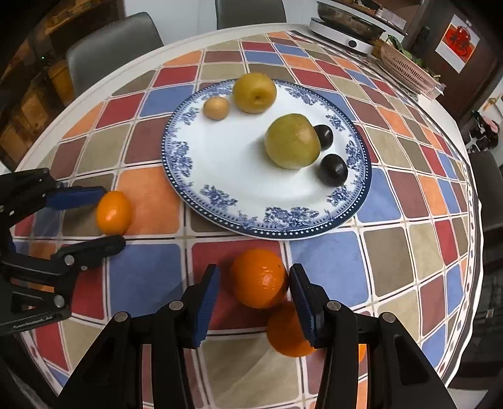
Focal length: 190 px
closer to viewer the orange @ <259, 277> vs the small brown fruit @ <215, 108>: orange
distance between the blue-and-white plate @ <219, 166> and the orange @ <259, 277> (inches): 4.1
the orange @ <259, 277> grasp width (inches): 1.3
